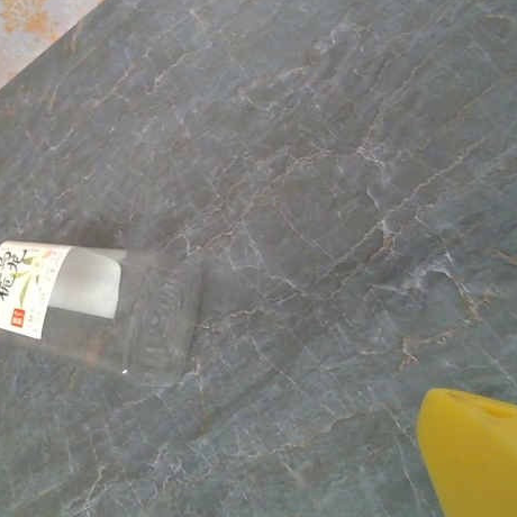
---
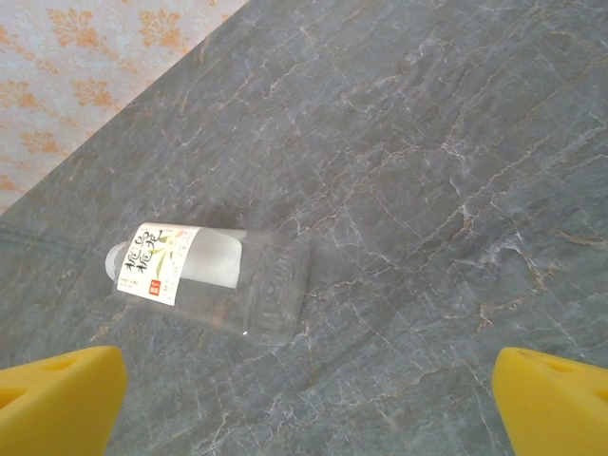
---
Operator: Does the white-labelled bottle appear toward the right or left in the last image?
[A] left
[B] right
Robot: A
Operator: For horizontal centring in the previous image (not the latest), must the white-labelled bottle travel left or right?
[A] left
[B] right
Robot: B
